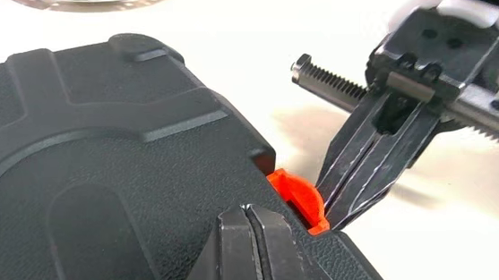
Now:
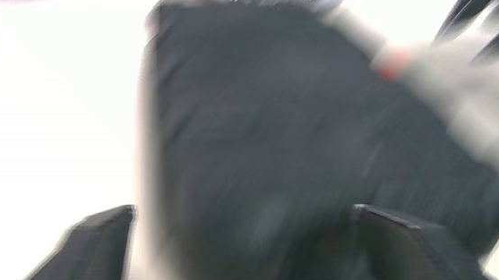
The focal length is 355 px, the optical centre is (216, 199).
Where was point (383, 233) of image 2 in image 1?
on the gripper
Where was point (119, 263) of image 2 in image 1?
on the gripper
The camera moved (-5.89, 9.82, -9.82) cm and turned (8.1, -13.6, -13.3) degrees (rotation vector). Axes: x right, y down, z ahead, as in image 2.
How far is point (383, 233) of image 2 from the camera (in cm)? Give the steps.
In image 1: it moves with the camera, so can't triangulate
Estimated depth ~ 9.0 cm
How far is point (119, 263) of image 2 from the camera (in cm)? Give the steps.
In image 1: it moves with the camera, so can't triangulate
Estimated depth ~ 9.2 cm
